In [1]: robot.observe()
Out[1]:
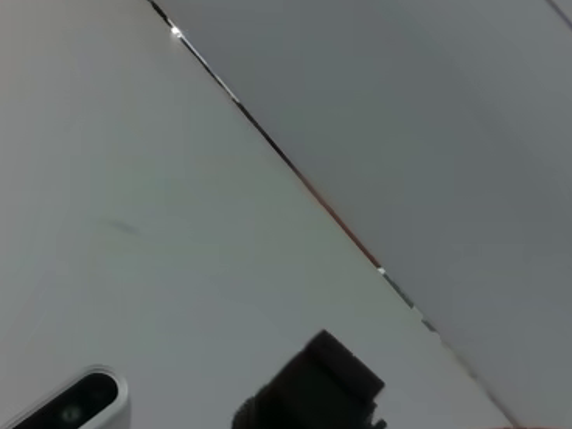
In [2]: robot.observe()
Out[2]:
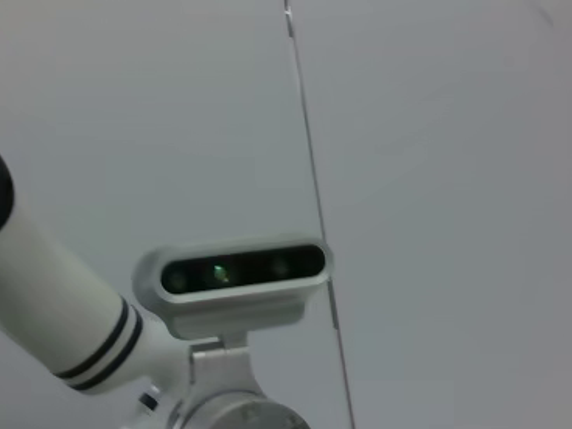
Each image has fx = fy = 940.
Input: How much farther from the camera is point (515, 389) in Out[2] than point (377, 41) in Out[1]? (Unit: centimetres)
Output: 13.2 centimetres.
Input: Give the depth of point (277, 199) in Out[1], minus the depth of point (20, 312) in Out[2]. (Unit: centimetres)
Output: 46.6 centimetres.
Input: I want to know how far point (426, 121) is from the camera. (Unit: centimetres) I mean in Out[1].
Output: 78.0 centimetres.
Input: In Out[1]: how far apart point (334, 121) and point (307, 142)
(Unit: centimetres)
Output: 5.2 centimetres.
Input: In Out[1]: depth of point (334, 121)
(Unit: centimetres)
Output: 85.6 centimetres.
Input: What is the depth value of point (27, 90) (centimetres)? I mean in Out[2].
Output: 85.3 centimetres.
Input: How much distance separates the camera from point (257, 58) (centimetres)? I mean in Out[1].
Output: 87.3 centimetres.
